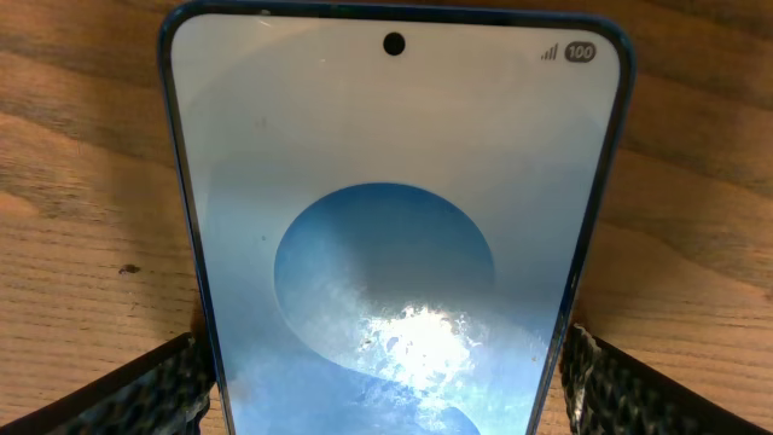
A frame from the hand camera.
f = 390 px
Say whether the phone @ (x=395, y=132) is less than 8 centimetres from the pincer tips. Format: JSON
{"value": true}
